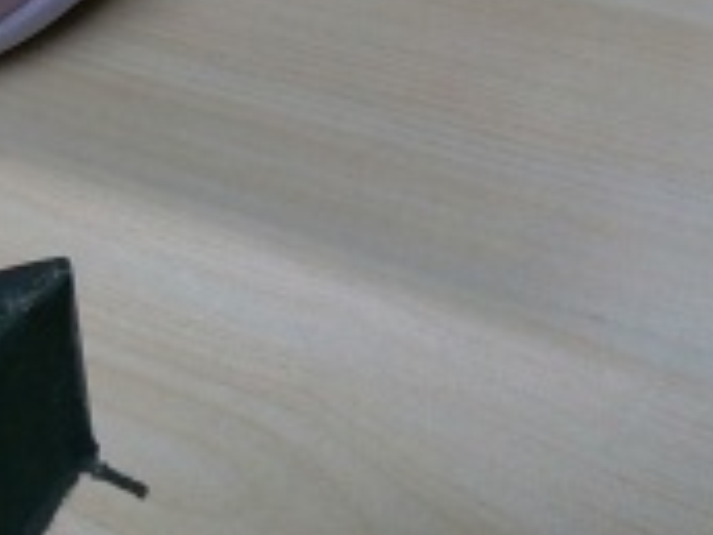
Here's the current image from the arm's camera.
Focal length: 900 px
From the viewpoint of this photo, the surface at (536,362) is 0.159 metres away.
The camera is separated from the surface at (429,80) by 0.195 metres.
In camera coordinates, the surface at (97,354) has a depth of 0.175 metres.
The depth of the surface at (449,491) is 0.150 metres.
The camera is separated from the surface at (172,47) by 0.214 metres.
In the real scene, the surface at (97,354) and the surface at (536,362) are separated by 0.082 metres, point to point.
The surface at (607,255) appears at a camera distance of 0.167 metres.
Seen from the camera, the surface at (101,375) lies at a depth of 0.173 metres.
